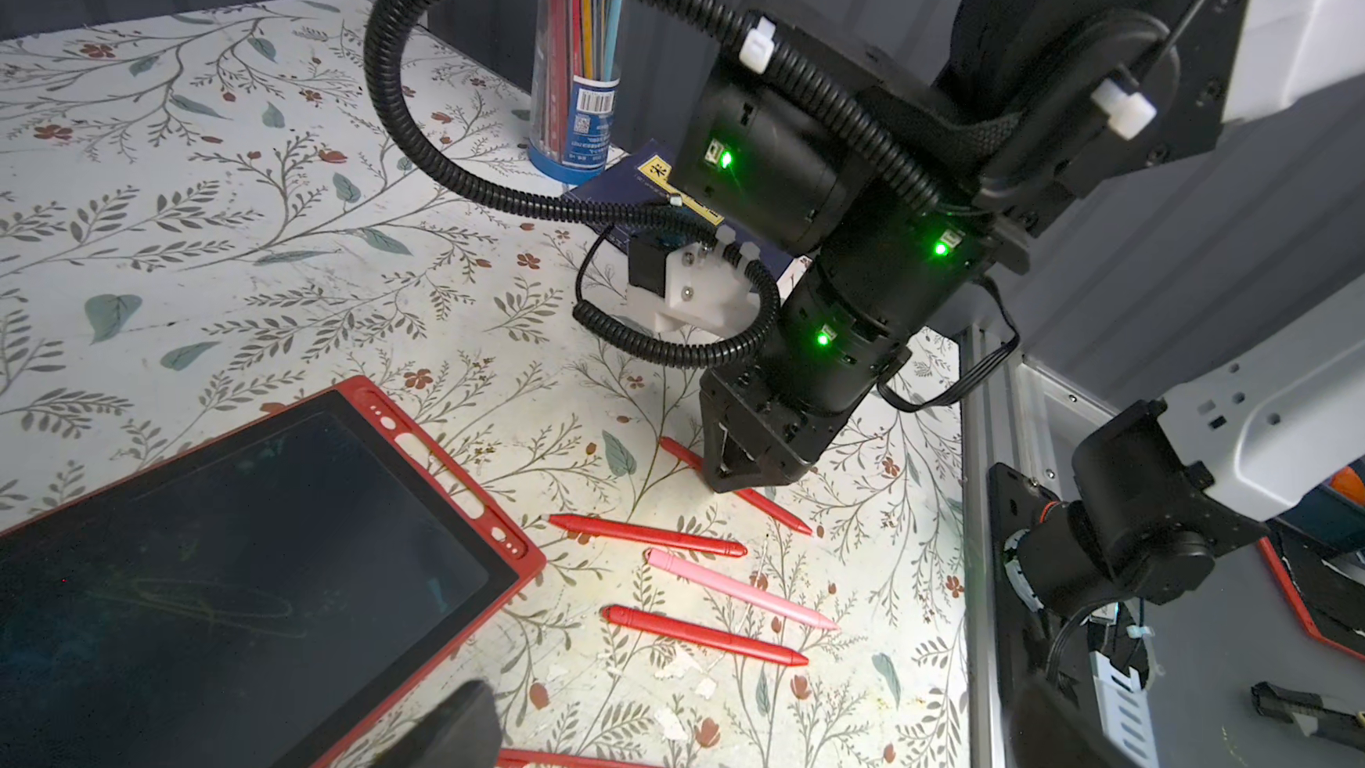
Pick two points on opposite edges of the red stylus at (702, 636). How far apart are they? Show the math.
Physical size ≈ 11.4 cm
Edge pixels: (601, 611), (808, 662)
Apparent size = sqrt((808 - 601)^2 + (662 - 611)^2) = 213 px
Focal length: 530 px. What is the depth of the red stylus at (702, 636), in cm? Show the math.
Distance from the camera = focal length * physical size / apparent size = 530 * 11.4 / 213 = 28.4 cm
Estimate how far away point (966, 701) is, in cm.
31.6
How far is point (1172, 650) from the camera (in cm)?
41.7
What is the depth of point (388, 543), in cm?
24.2
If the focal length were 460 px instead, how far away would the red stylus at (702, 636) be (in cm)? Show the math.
Distance from the camera = focal length * physical size / apparent size = 460 * 11.4 / 213 = 24.6 cm
